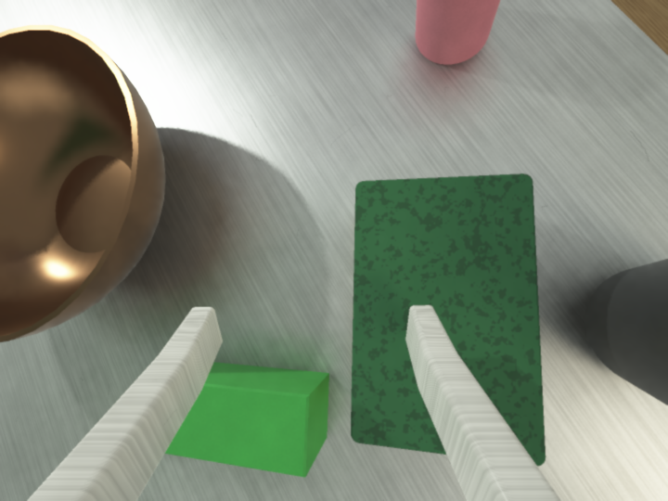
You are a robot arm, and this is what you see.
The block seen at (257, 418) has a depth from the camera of 14.3 cm.
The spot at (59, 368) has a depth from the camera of 21.7 cm.
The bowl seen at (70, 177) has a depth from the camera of 23.0 cm.
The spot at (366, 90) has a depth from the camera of 19.4 cm.
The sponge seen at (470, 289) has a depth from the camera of 13.0 cm.
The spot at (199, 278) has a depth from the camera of 20.3 cm.
